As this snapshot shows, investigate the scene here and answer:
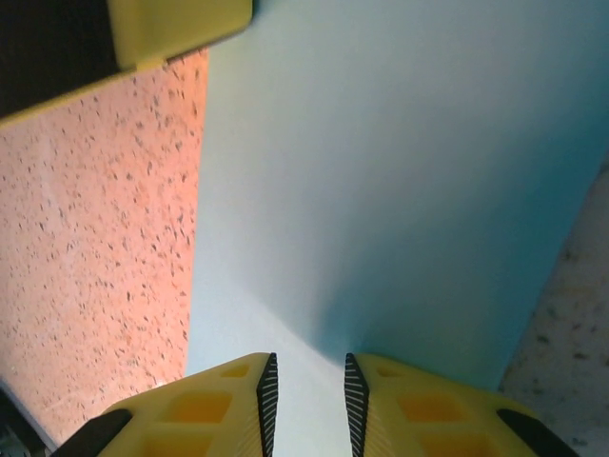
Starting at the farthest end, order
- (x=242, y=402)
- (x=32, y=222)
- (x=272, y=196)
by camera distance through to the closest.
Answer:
(x=32, y=222) → (x=272, y=196) → (x=242, y=402)

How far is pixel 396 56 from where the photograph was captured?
0.072m

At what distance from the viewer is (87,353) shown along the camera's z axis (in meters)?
0.200

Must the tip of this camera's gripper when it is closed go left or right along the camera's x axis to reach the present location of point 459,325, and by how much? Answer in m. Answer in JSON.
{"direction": "right", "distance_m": 0.032}

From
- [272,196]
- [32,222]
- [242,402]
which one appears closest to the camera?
[242,402]

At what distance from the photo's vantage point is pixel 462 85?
67 mm

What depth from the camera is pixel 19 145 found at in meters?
0.177

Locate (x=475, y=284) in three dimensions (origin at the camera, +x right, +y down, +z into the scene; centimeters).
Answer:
(3.4, 1.1, 7.5)

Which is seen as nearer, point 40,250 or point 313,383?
point 313,383

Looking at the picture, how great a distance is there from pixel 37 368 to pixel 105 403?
91mm

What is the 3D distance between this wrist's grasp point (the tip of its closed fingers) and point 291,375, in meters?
0.023

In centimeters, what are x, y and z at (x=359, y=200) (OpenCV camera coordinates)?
(1.2, -0.7, 8.5)

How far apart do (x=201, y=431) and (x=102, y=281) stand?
133 mm

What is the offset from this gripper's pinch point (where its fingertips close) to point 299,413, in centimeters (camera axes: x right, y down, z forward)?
(-0.3, 2.2, 2.3)

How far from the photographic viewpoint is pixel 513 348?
0.246 feet

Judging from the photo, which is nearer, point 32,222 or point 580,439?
point 580,439

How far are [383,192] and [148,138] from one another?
82 millimetres

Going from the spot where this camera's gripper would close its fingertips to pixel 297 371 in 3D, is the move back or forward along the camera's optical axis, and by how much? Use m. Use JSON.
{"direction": "forward", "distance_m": 0.018}

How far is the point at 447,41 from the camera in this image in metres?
0.067

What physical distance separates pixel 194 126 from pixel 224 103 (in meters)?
0.014

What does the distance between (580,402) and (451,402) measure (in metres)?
0.028

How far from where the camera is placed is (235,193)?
10.6 cm

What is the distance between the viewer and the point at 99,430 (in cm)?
5.7

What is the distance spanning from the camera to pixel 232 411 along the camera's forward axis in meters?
0.062

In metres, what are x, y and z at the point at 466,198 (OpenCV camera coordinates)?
(0.031, -0.007, 0.072)

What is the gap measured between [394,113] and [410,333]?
0.162ft

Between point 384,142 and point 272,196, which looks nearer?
point 384,142
